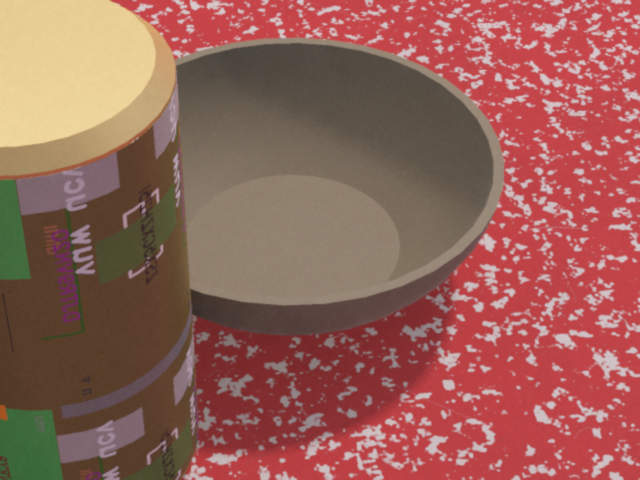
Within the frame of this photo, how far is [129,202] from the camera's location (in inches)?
12.21

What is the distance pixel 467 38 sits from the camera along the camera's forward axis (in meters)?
0.538

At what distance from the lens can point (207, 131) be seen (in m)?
0.470

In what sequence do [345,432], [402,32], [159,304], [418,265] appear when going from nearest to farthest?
[159,304], [345,432], [418,265], [402,32]

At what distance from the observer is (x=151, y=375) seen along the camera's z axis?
347mm

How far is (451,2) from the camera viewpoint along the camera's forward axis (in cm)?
55.6

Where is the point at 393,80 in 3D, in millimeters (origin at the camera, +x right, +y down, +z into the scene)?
(23, -49, 466)

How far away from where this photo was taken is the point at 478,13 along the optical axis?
55.0 cm

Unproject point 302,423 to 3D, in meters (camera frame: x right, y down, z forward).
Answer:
(-0.005, 0.049, 0.401)

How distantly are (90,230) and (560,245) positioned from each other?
19.1 cm

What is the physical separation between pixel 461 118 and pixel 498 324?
0.210ft

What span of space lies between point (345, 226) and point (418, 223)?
22mm

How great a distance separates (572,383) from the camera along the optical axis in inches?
16.27

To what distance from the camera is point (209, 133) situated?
47.0 cm

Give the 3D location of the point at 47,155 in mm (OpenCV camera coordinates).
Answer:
(-53, -16, 293)

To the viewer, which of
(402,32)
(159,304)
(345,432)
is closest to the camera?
(159,304)

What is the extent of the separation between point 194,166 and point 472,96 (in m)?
0.105

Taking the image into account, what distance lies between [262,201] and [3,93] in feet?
0.544

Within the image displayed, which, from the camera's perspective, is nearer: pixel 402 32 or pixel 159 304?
pixel 159 304

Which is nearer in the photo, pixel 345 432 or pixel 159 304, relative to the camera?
pixel 159 304

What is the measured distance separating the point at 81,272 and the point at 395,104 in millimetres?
178

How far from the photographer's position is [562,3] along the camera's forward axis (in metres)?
0.556
